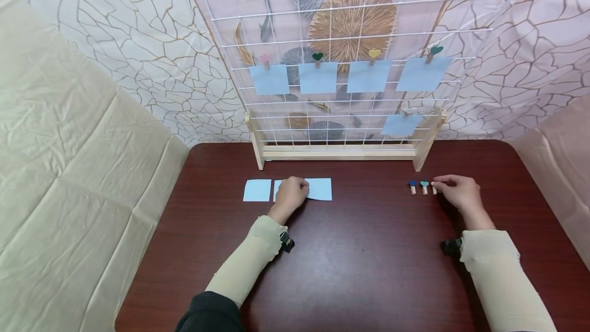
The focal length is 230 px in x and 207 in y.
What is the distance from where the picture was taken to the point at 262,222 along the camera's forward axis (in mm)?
499

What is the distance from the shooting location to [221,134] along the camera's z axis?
28.75 inches

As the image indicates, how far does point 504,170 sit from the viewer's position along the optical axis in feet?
1.92

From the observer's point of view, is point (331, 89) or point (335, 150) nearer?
point (331, 89)

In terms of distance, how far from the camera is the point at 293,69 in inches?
18.72

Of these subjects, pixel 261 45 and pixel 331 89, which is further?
pixel 331 89

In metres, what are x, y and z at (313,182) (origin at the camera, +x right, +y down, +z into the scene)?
(0.052, 0.053, 0.647)

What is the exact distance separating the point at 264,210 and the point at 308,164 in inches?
8.12

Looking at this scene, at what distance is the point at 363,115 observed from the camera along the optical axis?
59.0cm

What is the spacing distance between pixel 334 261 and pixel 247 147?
0.47 metres

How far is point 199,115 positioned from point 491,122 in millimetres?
782

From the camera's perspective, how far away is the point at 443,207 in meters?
0.57

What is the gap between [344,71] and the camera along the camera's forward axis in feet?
1.53

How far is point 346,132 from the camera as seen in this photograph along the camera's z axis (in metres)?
0.69

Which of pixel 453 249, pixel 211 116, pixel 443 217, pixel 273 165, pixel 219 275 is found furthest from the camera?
pixel 273 165

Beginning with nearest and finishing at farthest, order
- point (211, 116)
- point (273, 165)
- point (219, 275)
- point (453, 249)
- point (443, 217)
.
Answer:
point (219, 275)
point (453, 249)
point (443, 217)
point (211, 116)
point (273, 165)

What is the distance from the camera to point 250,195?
650 millimetres

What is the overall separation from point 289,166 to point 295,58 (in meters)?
0.35

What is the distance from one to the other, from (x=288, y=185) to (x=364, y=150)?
0.26 m

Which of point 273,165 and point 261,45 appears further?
point 273,165

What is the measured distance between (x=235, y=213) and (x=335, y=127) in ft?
1.29

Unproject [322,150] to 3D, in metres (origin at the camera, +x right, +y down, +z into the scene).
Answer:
(0.082, -0.052, 0.683)

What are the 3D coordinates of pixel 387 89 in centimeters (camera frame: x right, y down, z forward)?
(20.8, -19.1, 51.0)
